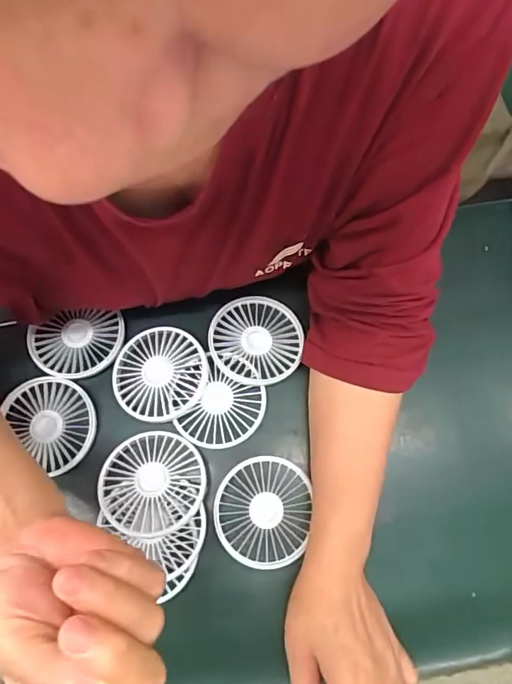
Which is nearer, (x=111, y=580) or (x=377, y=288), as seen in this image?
(x=111, y=580)

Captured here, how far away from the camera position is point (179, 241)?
11.80 inches

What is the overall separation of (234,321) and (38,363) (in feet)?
0.614

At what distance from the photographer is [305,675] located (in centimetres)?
33.7

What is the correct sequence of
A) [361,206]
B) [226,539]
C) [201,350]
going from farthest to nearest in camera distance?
[201,350], [226,539], [361,206]

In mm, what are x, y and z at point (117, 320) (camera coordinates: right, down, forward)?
(-134, -21, 440)

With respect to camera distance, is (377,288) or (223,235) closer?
(223,235)

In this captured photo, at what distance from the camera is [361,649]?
325 millimetres

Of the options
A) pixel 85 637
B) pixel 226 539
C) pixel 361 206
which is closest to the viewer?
pixel 85 637

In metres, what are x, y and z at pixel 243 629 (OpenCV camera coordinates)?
(-0.010, 0.230, 0.366)

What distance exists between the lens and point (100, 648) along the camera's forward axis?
0.192 meters

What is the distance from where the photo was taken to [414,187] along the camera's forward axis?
0.270 m

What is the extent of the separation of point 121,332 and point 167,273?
4.93 inches

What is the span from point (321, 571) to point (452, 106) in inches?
12.61

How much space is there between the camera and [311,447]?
0.402m

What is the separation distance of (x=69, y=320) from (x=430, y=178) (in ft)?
1.110

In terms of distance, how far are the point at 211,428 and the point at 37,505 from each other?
0.163 metres

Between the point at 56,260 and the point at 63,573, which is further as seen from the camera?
the point at 56,260

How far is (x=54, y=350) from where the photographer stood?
434 millimetres

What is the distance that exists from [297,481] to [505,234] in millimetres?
376

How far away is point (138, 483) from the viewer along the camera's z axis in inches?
15.01

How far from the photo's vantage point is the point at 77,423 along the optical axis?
0.416m

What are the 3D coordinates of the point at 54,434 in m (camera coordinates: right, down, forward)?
(-0.182, 0.084, 0.413)
